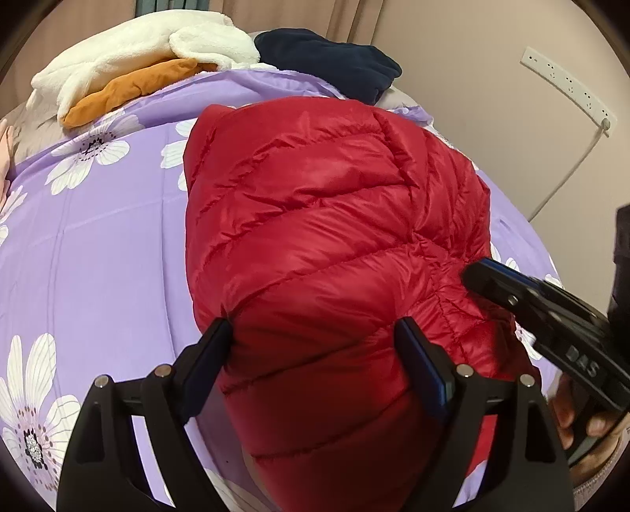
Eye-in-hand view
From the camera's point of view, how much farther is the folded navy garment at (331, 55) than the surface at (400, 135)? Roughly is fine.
10 inches.

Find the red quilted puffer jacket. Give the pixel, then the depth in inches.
(322, 220), 4 inches

